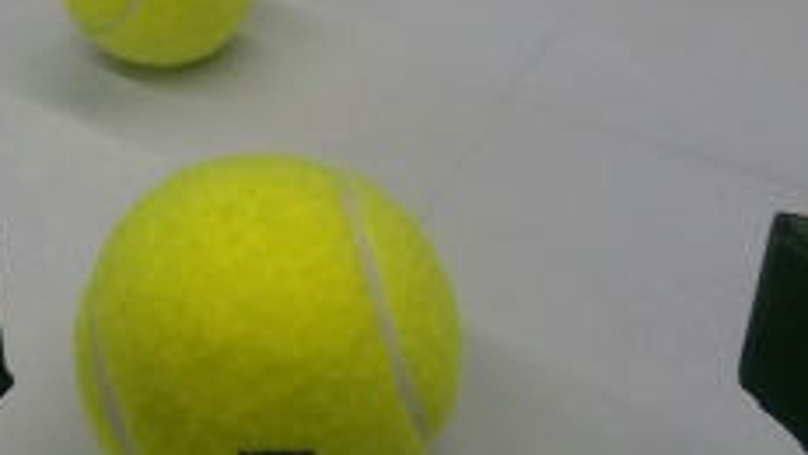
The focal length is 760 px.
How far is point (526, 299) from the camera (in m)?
0.186
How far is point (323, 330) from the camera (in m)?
0.105
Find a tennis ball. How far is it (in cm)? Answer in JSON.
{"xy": [267, 330], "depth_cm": 10.4}
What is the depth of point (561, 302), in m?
0.185
